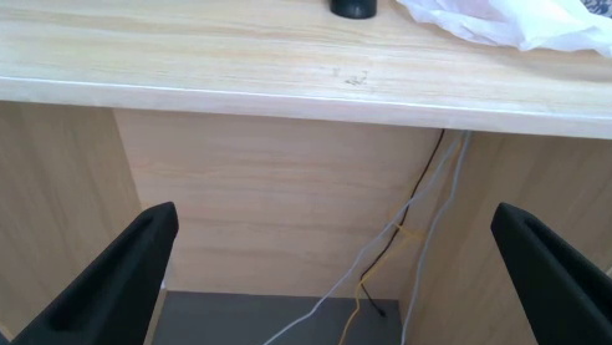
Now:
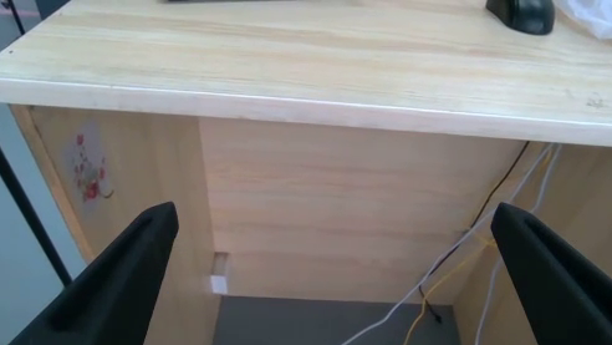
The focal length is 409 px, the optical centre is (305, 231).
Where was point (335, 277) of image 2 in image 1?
[275, 271]
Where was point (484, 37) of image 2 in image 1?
[283, 20]
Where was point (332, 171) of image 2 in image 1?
[253, 164]
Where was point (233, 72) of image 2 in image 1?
out of view
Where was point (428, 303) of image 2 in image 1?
[370, 297]
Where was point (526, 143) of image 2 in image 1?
[442, 132]
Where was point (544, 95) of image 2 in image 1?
[304, 73]
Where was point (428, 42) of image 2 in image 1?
[218, 26]
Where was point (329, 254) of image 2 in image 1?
[264, 248]
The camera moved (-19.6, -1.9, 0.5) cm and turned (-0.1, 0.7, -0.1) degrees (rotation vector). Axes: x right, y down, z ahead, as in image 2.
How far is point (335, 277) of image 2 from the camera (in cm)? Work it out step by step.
Same point in image 1: (275, 271)
Lens distortion: small
Without the rotation = (275, 271) rotated by (0.1, -0.7, 0.1) degrees = (270, 270)
Parallax in x = 270 - 335 = -65 px
Pixels from centre = 270 - 305 = -35 px
Depth = (focal length × move right - pixels from centre × move ahead) / parallax = (409 × (-19.6) - (-35) × 0.5) / (-65) = (-8016.4 - (-17.5)) / (-65) = -7998.9 / (-65) = 123.1 cm
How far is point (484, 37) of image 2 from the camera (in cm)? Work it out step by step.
Same point in image 1: (283, 20)
Lens distortion: small
Without the rotation = (283, 20) rotated by (0.1, -0.7, 0.1) degrees = (278, 19)
Parallax in x = 278 - 484 = -206 px
Pixels from centre = 278 - 305 = -27 px
Depth = (focal length × move right - pixels from centre × move ahead) / parallax = (409 × (-19.6) - (-27) × 0.5) / (-206) = (-8016.4 - (-13.5)) / (-206) = -8002.9 / (-206) = 38.8 cm
